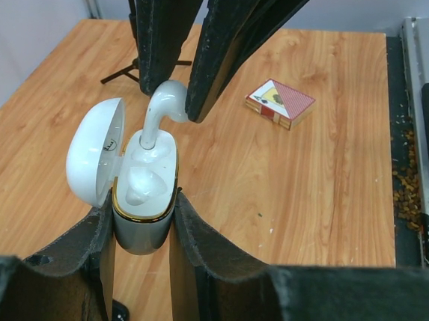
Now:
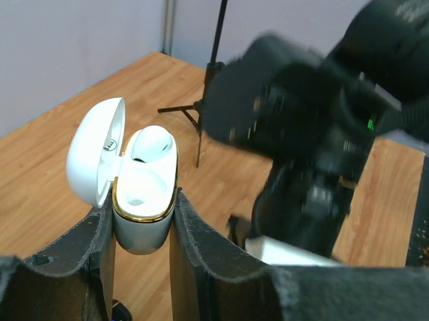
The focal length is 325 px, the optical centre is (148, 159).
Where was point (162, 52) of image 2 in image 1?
[91, 17]
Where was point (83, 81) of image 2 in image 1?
[15, 78]
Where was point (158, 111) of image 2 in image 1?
[101, 83]
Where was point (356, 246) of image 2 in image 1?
[337, 156]
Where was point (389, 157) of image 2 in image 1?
[351, 50]
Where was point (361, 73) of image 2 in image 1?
moved
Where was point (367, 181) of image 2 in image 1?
[334, 83]
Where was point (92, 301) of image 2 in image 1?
on the gripper
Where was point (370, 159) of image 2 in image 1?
[332, 59]
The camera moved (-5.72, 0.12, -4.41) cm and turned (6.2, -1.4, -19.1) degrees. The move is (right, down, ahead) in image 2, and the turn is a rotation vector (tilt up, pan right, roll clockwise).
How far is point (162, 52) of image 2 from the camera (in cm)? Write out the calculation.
Match in image 1: (91, 17)
Lens distortion: small
With the camera's turn undone = (91, 17) rotated by (-6.2, 1.4, 19.1) degrees = (143, 48)
Disparity in x = 143 - 162 = -19 px
Pixels from centre = 143 - 148 = -5 px
Depth = (focal length * move right - pixels from centre * move ahead) / disparity = (325 * (-5.72) - (-5) * (-4.41)) / (-19) = (-1859 - 22.05) / (-19) = -1881.05 / (-19) = 99.0 cm
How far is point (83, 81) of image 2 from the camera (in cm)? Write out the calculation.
Match in image 1: (15, 78)
Lens distortion: small
With the camera's turn undone = (15, 78) rotated by (-6.2, 1.4, 19.1) degrees = (54, 78)
Disparity in x = 54 - 83 = -29 px
Pixels from centre = 54 - 148 = -94 px
Depth = (focal length * move right - pixels from centre * move ahead) / disparity = (325 * (-5.72) - (-94) * (-4.41)) / (-29) = (-1859 - 414.54) / (-29) = -2273.54 / (-29) = 78.4 cm
